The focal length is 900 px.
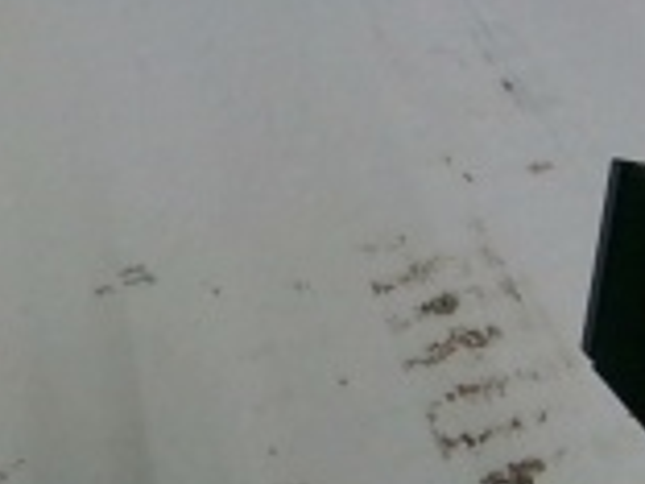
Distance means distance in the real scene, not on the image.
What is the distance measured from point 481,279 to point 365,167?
1.78 inches

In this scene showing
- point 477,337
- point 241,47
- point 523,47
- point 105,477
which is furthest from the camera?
point 523,47

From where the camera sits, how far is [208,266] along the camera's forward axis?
243 millimetres

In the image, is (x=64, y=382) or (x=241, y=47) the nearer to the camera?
(x=64, y=382)

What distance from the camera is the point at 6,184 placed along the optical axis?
24.2 centimetres

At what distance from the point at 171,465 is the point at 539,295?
0.11m

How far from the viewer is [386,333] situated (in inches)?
9.64

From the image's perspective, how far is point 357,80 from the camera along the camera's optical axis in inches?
11.37

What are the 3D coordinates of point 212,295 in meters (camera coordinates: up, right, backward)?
(-0.014, -0.029, -0.239)

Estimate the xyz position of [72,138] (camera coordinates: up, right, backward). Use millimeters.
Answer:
(30, -73, -255)

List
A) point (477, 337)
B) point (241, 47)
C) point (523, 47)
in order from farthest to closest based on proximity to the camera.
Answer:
point (523, 47), point (241, 47), point (477, 337)

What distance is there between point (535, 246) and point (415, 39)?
81mm

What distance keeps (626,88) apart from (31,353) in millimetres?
207

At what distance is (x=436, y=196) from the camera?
0.892ft

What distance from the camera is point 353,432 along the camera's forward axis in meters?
0.23

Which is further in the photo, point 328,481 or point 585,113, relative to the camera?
point 585,113

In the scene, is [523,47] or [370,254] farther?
[523,47]

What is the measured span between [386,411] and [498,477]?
0.03 meters

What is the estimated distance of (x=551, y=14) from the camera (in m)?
0.32

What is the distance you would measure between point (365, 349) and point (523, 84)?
11.3 centimetres

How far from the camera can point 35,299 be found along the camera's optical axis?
8.93 inches

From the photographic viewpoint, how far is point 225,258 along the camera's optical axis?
246mm

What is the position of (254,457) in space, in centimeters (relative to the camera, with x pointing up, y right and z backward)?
(-5.1, -1.7, -22.0)
